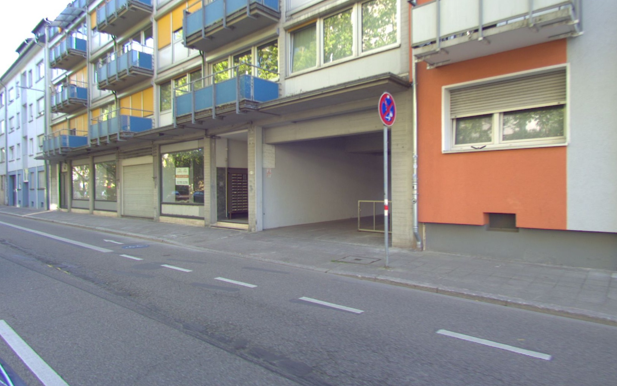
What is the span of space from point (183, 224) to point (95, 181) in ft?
33.6

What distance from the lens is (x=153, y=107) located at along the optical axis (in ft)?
53.7

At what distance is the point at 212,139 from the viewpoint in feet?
44.8

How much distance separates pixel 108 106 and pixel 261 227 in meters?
13.4

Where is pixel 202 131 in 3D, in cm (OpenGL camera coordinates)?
(-397, 225, -1382)

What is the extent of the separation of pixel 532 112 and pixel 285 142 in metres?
7.02

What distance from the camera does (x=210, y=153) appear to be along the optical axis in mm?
13645

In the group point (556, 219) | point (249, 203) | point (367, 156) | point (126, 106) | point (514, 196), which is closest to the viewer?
point (556, 219)

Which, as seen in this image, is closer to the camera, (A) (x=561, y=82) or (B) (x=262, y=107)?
(A) (x=561, y=82)

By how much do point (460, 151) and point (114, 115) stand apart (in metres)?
17.5

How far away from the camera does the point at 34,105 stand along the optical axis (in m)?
29.7

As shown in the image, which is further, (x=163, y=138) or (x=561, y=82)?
(x=163, y=138)

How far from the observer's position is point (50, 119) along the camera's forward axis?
26810 millimetres

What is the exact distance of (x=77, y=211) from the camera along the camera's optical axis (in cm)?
2322

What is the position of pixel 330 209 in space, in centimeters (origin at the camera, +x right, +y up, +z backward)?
(89, -65, -1518)

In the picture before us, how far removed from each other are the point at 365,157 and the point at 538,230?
1057cm

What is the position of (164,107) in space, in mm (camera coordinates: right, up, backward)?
(-6245, 3625, -15965)

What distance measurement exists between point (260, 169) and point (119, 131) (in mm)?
7447

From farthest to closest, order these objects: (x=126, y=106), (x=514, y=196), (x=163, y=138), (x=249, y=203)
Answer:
(x=126, y=106), (x=163, y=138), (x=249, y=203), (x=514, y=196)

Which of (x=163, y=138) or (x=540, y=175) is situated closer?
(x=540, y=175)

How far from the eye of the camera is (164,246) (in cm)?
1034

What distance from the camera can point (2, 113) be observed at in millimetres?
38466

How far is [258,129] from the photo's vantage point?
1200 cm
